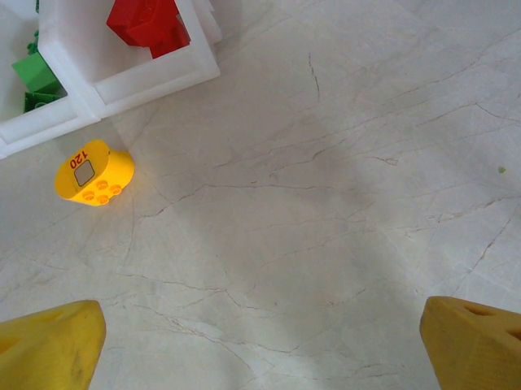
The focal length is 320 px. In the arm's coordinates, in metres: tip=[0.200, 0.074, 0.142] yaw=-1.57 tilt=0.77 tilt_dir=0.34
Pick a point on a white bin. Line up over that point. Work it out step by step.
White bin: at (107, 76)
Spot straight below the gripper: (322, 296)
Gap right in the picture ≈ -0.168 m
Gap up in the picture ≈ 0.183 m
Picture right, in the arm's axes = (cos(yaw), sin(yaw)) = (cos(-1.57), sin(-1.57)) = (0.001, -1.000)
Picture up, in the arm's axes = (-sin(yaw), cos(yaw)) = (1.000, 0.001)
Move = gap right * picture right + gap up * picture up = -0.168 * (0.001, -1.000) + 0.183 * (1.000, 0.001) = (0.183, 0.168) m
Goal = tip + move = (0.200, 0.074) + (0.183, 0.168) = (0.383, 0.242) m
Distance to move = sqrt(0.183^2 + 0.168^2) = 0.248 m
Lined up to begin with (within 0.02 m)? 0.248 >= 0.02, so no
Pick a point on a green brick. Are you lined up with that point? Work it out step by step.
Green brick: at (33, 69)
Spot straight below the gripper: (322, 296)
Gap right in the picture ≈ -0.270 m
Gap up in the picture ≈ 0.217 m
Picture right, in the arm's axes = (cos(yaw), sin(yaw)) = (cos(-1.57), sin(-1.57)) = (0.001, -1.000)
Picture up, in the arm's axes = (-sin(yaw), cos(yaw)) = (1.000, 0.001)
Move = gap right * picture right + gap up * picture up = -0.270 * (0.001, -1.000) + 0.217 * (1.000, 0.001) = (0.217, 0.270) m
Goal = tip + move = (0.200, 0.074) + (0.217, 0.270) = (0.417, 0.344) m
Distance to move = sqrt(0.217^2 + 0.270^2) = 0.346 m
Lined up (within 0.02 m)? 0.346 >= 0.02, so no
